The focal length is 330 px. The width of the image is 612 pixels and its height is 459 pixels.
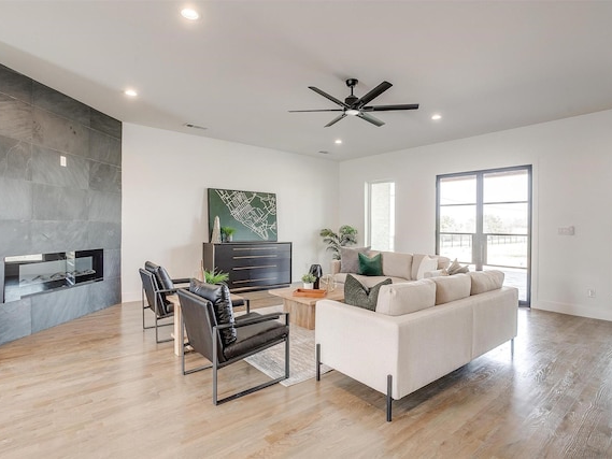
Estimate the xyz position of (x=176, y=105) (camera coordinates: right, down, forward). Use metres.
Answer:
(-1.92, -1.85, 4.98)

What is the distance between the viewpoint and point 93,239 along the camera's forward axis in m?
5.27

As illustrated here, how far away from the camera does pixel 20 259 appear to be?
414 centimetres

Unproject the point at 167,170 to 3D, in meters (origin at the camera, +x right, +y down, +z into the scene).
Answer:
(-2.65, -1.14, 6.40)

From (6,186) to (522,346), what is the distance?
6361 millimetres

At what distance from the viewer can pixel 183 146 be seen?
21.6ft

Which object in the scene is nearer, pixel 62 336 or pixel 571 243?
pixel 62 336

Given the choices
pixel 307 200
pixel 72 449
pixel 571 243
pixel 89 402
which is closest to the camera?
pixel 72 449

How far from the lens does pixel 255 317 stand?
2.95 m

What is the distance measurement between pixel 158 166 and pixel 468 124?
5.66m

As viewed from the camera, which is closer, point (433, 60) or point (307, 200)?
point (433, 60)

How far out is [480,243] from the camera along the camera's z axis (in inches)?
253

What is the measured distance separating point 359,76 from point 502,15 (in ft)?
5.00

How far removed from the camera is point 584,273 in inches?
201

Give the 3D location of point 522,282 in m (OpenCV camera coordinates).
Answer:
(3.96, 0.96, 5.92)

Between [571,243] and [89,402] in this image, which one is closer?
[89,402]

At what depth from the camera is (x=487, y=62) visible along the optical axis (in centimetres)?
346

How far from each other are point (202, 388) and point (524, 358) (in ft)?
10.8

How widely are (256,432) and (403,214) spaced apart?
20.4 feet

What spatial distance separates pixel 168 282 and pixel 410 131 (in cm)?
484

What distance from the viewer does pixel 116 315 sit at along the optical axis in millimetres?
5082

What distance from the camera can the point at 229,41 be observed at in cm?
317

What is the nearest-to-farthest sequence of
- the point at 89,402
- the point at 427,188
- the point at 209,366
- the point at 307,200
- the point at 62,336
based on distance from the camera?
the point at 89,402
the point at 209,366
the point at 62,336
the point at 427,188
the point at 307,200
